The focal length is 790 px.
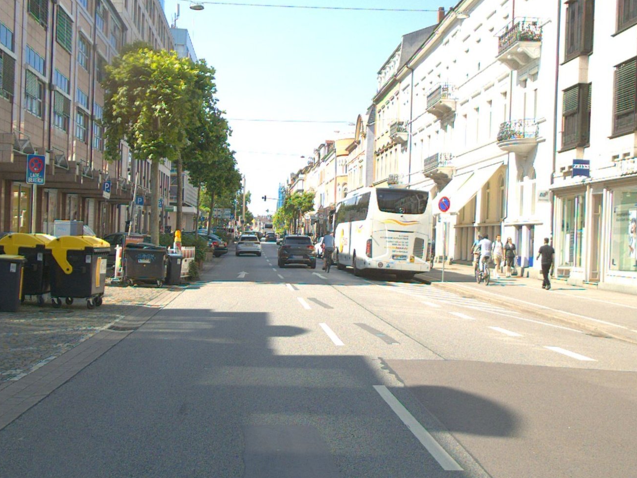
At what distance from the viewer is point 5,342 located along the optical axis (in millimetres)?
11074

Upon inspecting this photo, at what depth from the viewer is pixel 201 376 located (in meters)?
8.63

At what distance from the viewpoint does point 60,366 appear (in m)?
9.20

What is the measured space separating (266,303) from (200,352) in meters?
7.93

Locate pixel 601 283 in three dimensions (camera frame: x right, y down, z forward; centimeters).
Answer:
(974, 145, 2797)

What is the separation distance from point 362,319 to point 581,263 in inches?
730

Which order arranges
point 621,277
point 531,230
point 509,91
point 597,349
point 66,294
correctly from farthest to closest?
point 509,91, point 531,230, point 621,277, point 66,294, point 597,349

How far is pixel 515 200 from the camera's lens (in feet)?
124

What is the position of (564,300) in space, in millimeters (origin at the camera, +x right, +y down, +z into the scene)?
(6571, 1558, 21667)

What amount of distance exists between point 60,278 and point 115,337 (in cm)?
470

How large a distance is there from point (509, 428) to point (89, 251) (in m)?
11.6

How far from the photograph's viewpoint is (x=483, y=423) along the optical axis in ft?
21.7

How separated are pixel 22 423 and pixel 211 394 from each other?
6.13 ft

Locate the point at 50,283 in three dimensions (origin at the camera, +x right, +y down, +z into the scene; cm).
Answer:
(-574, 90, 1674)

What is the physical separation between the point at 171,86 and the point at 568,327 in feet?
48.7

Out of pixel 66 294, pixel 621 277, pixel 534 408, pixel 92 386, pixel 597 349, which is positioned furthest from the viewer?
pixel 621 277

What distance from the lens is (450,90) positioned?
50502 mm

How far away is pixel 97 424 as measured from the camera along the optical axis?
619cm

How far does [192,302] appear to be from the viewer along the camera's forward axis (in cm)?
1824

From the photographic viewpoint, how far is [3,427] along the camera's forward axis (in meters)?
6.14

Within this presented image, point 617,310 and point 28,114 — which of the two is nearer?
point 617,310

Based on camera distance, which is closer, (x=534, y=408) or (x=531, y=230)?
(x=534, y=408)

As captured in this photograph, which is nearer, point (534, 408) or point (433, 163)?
point (534, 408)
